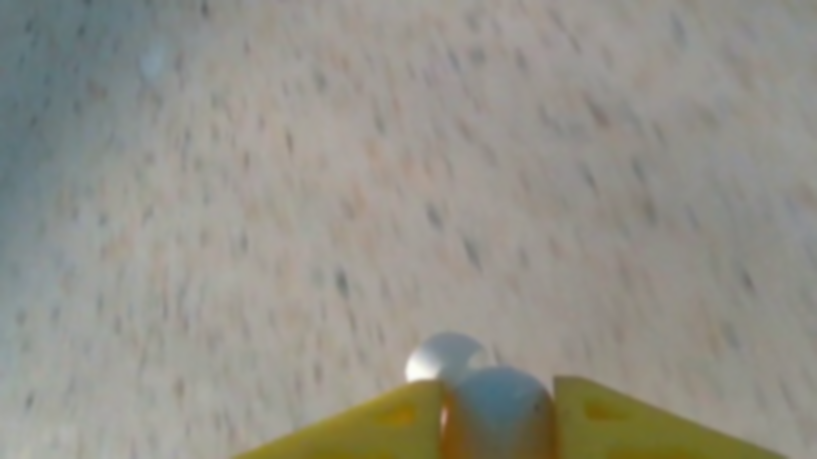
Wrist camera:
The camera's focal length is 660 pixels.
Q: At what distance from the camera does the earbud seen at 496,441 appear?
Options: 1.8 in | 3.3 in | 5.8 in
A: 3.3 in
